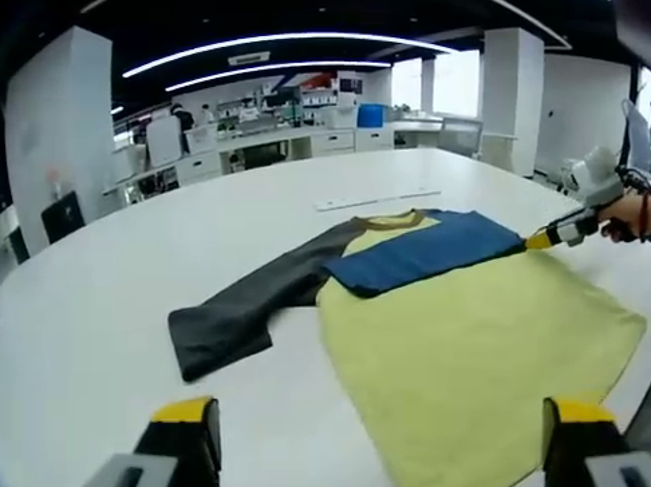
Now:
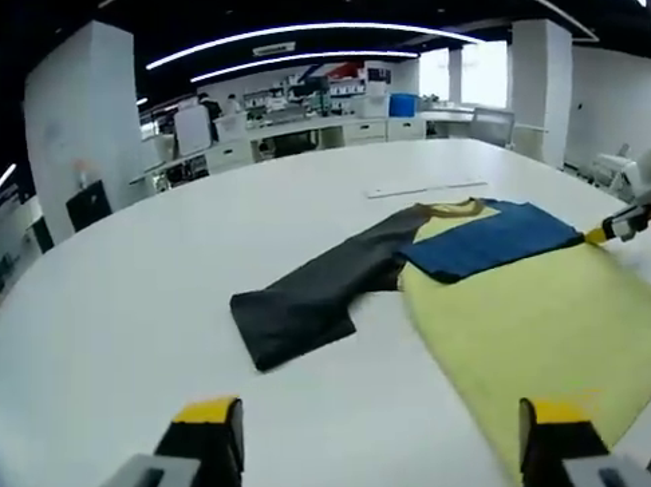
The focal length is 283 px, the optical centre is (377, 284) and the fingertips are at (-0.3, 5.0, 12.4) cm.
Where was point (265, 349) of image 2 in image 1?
[191, 362]
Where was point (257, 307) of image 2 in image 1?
[190, 322]
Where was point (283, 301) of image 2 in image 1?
[213, 316]
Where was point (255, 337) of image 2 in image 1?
[184, 351]
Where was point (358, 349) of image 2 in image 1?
[271, 364]
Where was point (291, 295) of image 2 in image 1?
[221, 310]
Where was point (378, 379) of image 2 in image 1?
[285, 392]
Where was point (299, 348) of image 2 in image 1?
[220, 361]
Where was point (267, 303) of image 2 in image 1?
[199, 318]
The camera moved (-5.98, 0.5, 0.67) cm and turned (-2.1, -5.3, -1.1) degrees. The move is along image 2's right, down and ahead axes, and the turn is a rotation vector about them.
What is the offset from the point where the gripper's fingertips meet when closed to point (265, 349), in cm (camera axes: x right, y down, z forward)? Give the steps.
In image 1: (191, 362)
Lens distortion: too large to triangulate
Depth: about 23.7 cm
Right of the camera: about -10.1 cm
Down from the camera: about 5.9 cm
Offset = (right, down, depth) - fingertips = (-10.1, 5.9, 23.7) - (-0.3, 5.0, 12.4) = (-9.8, 0.9, 11.3) cm
Between the fingers? no
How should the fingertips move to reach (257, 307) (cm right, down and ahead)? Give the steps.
In image 1: (190, 322)
Lens distortion: too large to triangulate
Depth: about 28.0 cm
Right of the camera: about -12.7 cm
Down from the camera: about 2.4 cm
Offset = (right, down, depth) - fingertips = (-12.7, 2.4, 28.0) - (-0.3, 5.0, 12.4) = (-12.4, -2.6, 15.6) cm
Between the fingers? no
